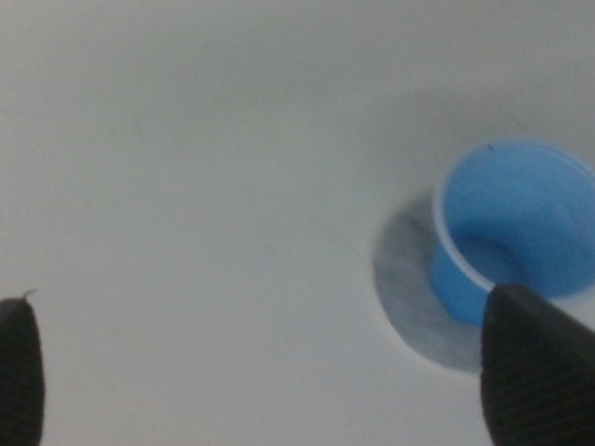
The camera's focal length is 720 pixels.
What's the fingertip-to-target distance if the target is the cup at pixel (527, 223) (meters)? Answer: around 0.240 m
